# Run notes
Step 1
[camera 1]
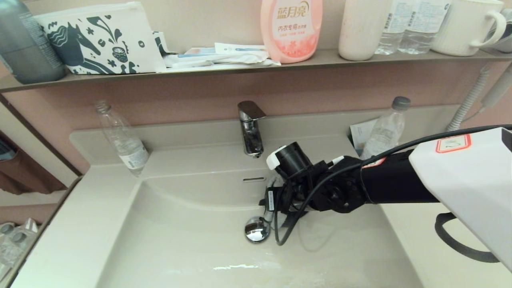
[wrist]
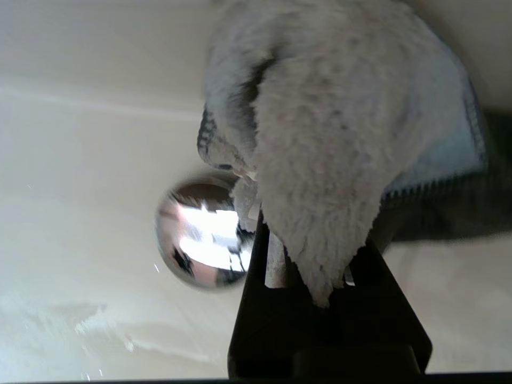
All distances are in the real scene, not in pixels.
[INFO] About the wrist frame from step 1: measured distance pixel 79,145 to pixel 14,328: 149 millimetres.
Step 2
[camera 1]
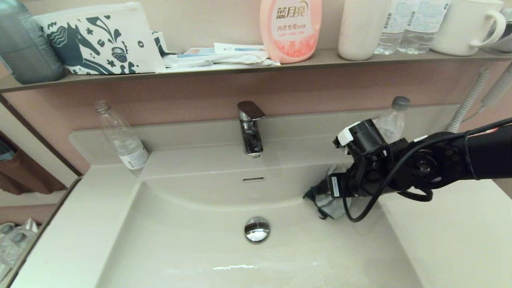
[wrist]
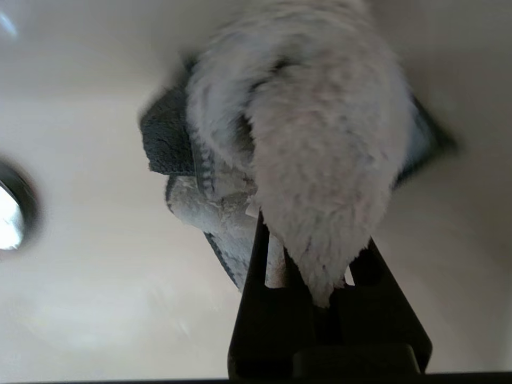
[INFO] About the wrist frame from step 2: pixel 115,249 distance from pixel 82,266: 27 millimetres.
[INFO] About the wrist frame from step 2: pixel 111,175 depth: 224 millimetres.
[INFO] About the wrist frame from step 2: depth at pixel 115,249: 233 millimetres.
